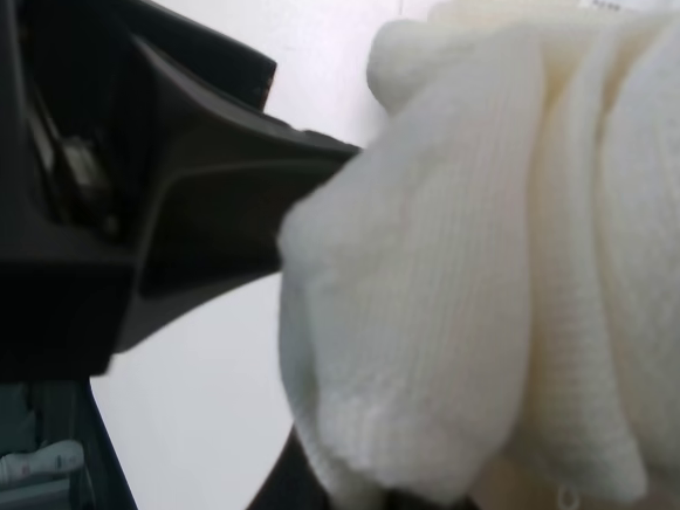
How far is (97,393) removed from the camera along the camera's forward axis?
494mm

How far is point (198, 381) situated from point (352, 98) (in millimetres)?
176

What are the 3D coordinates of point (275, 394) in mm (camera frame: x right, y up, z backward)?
(-24, -51, -262)

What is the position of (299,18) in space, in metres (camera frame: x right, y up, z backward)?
(-0.013, 0.073, -0.221)

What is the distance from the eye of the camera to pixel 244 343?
0.280m

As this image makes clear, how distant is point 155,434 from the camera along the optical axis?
1.284 ft

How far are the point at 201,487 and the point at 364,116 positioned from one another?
0.714 ft

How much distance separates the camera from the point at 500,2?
154mm

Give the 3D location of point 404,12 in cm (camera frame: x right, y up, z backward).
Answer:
(1.6, 6.1, -17.9)

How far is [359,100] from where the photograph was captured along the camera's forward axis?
19.8 cm

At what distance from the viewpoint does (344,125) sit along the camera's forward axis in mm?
206

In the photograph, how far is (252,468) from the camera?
288mm

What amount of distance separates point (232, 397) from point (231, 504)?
5.1 centimetres

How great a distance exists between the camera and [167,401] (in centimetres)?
36.7

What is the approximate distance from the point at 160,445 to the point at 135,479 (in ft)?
0.225

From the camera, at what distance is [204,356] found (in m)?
0.318
